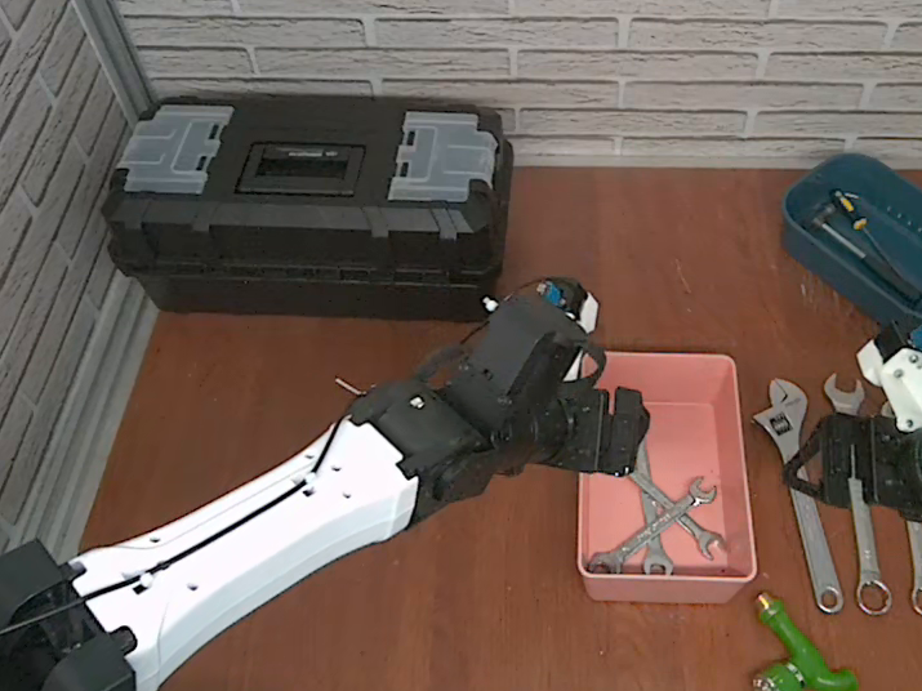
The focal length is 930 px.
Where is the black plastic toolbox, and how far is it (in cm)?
(411, 206), 93.0 cm
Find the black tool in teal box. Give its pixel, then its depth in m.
(840, 213), 1.170 m
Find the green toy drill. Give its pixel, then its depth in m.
(779, 690), 0.792 m
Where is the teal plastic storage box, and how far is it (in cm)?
(917, 267), 114.2 cm
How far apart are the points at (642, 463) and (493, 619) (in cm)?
21.1
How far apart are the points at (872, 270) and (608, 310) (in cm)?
32.3
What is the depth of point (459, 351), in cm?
63.4
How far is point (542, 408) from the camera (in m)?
0.636
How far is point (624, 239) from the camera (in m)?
1.150
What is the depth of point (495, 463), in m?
0.596
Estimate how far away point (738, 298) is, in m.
1.100
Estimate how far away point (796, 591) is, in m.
0.879
